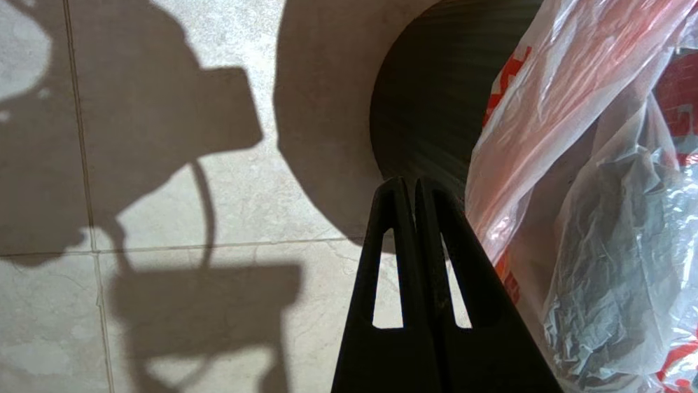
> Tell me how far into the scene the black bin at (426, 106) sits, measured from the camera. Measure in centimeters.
28.5 centimeters
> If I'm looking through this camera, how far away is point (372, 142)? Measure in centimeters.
38.0 centimeters
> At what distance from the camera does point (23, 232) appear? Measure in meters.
0.327 meters
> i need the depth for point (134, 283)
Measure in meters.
0.362 meters
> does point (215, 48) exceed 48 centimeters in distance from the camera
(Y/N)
N
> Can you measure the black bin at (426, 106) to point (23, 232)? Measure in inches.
11.5 inches
